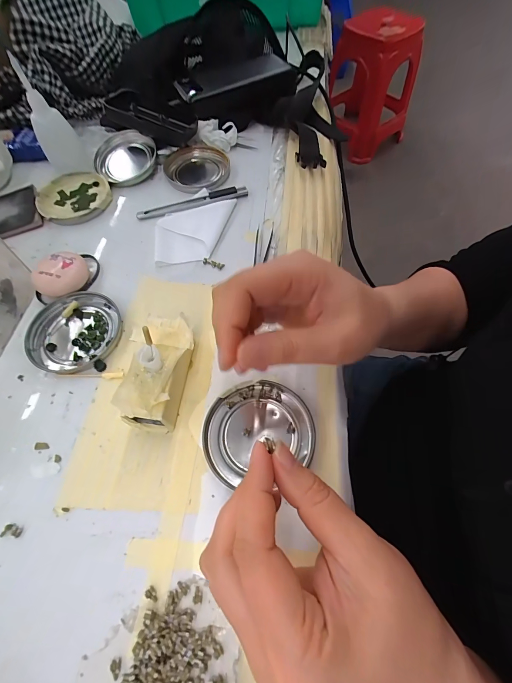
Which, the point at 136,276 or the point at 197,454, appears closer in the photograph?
the point at 197,454

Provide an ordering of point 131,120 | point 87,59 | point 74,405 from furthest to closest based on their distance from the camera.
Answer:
point 87,59 > point 131,120 > point 74,405

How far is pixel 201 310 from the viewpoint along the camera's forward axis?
281 millimetres

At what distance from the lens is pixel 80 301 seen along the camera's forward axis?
0.945ft

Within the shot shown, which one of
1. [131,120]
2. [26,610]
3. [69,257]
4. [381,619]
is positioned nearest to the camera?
[381,619]

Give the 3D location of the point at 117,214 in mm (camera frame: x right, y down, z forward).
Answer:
(-157, -144, 345)

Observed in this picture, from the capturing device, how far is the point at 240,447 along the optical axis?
0.741 ft

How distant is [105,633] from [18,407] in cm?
16.9

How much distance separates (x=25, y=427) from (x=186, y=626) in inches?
7.12

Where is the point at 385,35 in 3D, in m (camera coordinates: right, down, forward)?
(0.585, -1.379, 1.369)

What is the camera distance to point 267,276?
0.153m

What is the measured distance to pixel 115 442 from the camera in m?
0.230

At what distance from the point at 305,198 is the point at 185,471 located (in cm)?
29.5

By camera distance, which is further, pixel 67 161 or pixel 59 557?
pixel 67 161

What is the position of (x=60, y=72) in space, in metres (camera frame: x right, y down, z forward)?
(-0.254, -0.349, 0.394)

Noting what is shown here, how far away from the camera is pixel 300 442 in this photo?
0.224 m

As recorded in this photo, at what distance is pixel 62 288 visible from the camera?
0.279 metres

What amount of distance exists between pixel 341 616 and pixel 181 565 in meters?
0.117

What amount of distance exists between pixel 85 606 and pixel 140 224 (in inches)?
12.89

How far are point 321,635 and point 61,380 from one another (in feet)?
0.804

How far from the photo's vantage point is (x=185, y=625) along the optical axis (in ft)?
0.581

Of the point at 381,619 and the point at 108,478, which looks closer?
the point at 381,619

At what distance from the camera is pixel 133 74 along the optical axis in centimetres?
45.3
